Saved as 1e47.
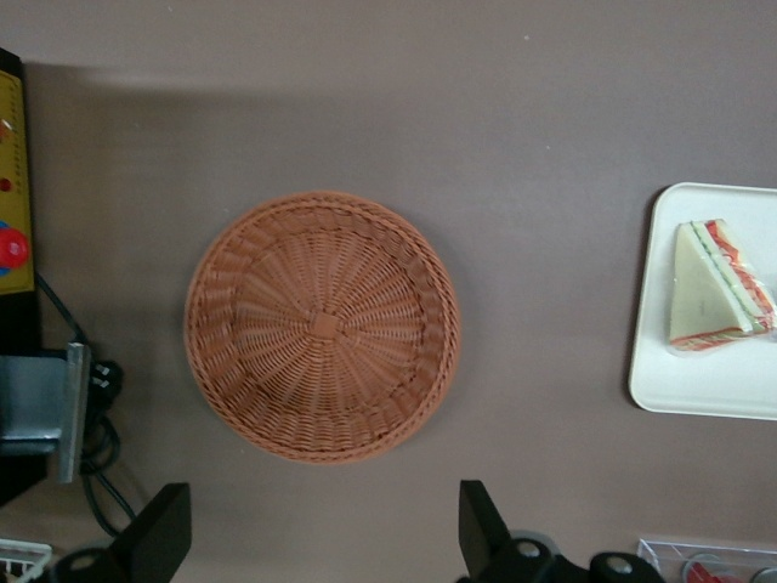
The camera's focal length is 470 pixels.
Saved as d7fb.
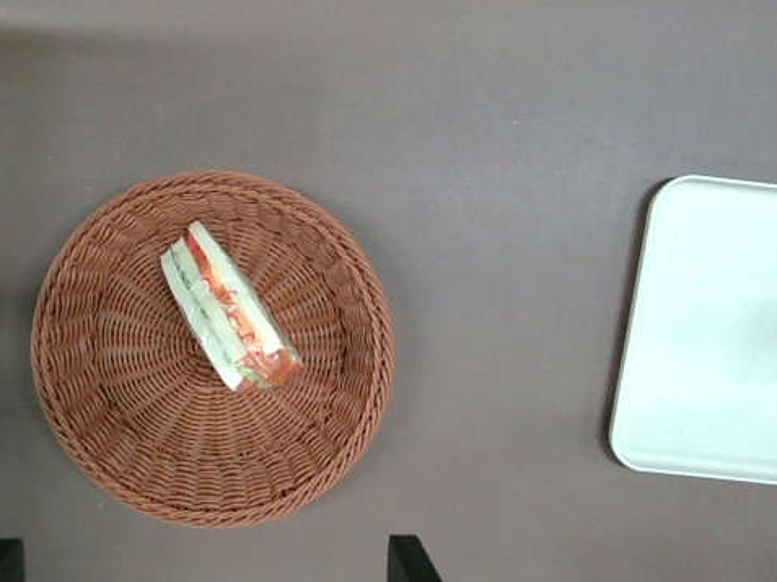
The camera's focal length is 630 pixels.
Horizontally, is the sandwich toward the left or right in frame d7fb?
Left.
